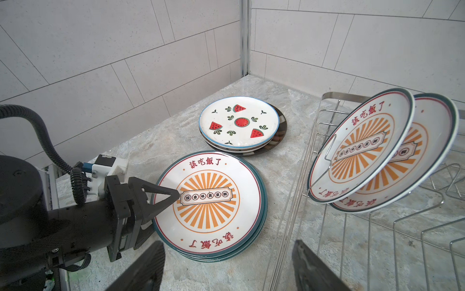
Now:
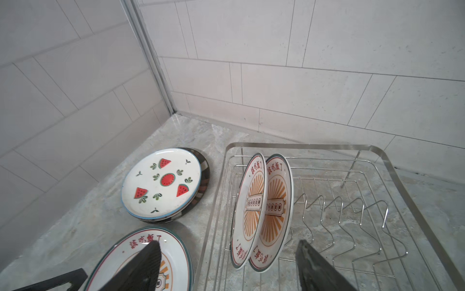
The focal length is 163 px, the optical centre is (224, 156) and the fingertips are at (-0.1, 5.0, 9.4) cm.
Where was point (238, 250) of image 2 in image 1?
[323, 193]
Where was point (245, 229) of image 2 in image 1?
[337, 174]
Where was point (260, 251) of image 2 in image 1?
[351, 199]
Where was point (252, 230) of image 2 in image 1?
[351, 173]
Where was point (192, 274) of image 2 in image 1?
[266, 198]
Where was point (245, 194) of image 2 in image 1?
[336, 147]
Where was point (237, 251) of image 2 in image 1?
[322, 194]
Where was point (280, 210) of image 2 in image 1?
[405, 154]
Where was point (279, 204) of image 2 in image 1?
[405, 148]
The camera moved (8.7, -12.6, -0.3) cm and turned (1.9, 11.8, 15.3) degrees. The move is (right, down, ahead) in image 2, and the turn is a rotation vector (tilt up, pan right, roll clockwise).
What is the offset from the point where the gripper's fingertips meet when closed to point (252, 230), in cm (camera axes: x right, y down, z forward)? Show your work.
In image 1: (351, 173)
Lens distortion: small
With the camera's turn undone = (351, 173) rotated by (-1.9, -11.8, -15.3) degrees = (305, 150)
Parallax in y = 150 - 230 = -80 px
Pixels from centre = 150 - 156 = -6 px
Depth = (focal length * move down - pixels from centre * move ahead) / parallax = (163 * (-12.6) - (-6) * (-0.3)) / (-80) = (-2053.8 - 1.8) / (-80) = -2055.6 / (-80) = 25.7 cm
Right of the camera ~ 4.5 cm
Down from the camera ~ 10.8 cm
From the fingertips = (right, down, depth) - fingertips = (4.5, 10.8, 25.7) - (-0.1, 5.0, 9.4) = (4.6, 5.8, 16.3) cm
If I closed now, would that point be between the fingertips? no
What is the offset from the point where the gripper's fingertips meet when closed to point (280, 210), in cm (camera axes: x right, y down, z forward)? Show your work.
In image 1: (405, 154)
Lens distortion: small
With the camera's turn undone = (405, 154) rotated by (-1.9, -11.8, -15.3) degrees = (338, 124)
Parallax in y = 124 - 210 = -86 px
Pixels from centre = 124 - 156 = -32 px
Depth = (focal length * move down - pixels from centre * move ahead) / parallax = (163 * (-12.6) - (-32) * (-0.3)) / (-86) = (-2053.8 - 9.6) / (-86) = -2063.4 / (-86) = 24.0 cm
Right of the camera ~ 8.3 cm
Down from the camera ~ 7.4 cm
From the fingertips = (right, down, depth) - fingertips = (8.3, 7.4, 24.0) - (-0.1, 5.0, 9.4) = (8.4, 2.4, 14.6) cm
If I closed now, would that point be between the fingertips? no
